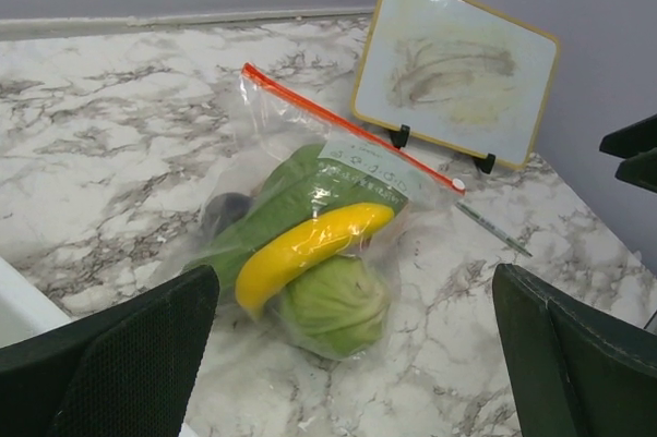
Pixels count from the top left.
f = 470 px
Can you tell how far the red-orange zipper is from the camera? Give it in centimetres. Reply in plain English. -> The image puts the red-orange zipper at a depth of 48.4 cm.
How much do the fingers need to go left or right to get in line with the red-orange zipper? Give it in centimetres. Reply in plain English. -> The side-to-side move that centers the gripper on the red-orange zipper is 11.8 cm to the left.
